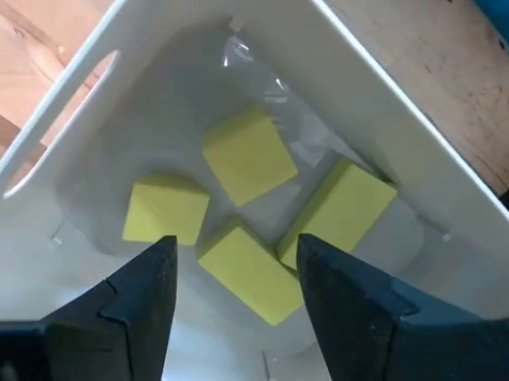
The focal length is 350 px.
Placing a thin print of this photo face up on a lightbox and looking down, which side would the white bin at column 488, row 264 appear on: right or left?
right

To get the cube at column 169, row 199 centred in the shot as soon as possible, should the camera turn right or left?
left

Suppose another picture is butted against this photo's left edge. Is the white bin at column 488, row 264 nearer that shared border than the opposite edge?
no

